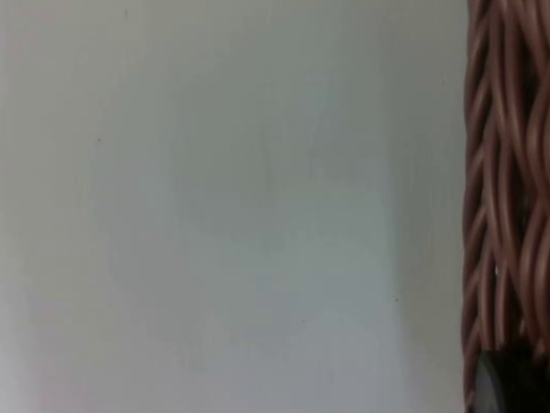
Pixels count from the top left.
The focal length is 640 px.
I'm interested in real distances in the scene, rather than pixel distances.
Give an estimate of the distance between the spot at pixel (61, 202) and the spot at pixel (376, 101).

12.3 cm.

Is the spot at pixel (61, 202) at a shallower depth than the spot at pixel (376, 101)? Yes or no?

Yes.

Give the depth of the spot at pixel (347, 300) relative to the camera.

25.5 cm.

